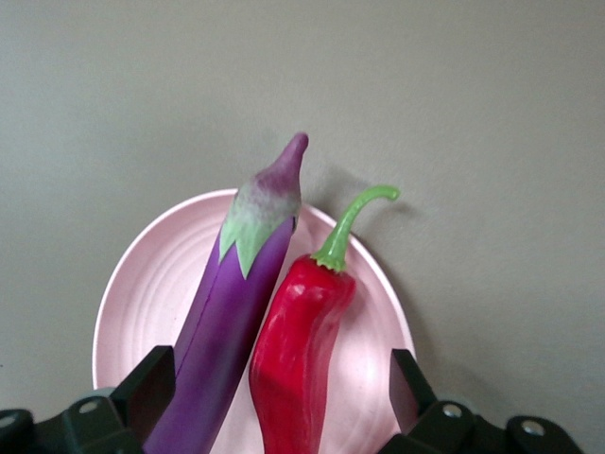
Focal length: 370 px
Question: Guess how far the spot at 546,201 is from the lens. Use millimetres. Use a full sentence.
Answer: Relative to the camera, the spot at 546,201 sits at a depth of 181 mm.

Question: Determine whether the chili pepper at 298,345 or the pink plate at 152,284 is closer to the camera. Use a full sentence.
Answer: Comparing the chili pepper at 298,345 with the pink plate at 152,284, the nearer to the camera is the chili pepper.

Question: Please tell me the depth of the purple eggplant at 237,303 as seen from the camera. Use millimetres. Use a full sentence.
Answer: The distance from the camera to the purple eggplant at 237,303 is 170 mm.

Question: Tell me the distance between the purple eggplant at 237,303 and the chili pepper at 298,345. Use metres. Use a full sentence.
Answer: The distance of the purple eggplant at 237,303 from the chili pepper at 298,345 is about 0.034 m.

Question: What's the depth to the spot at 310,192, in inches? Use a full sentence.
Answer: The distance from the camera to the spot at 310,192 is 8.7 in.

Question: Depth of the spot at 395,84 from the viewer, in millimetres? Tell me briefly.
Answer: The spot at 395,84 sits 210 mm from the camera.

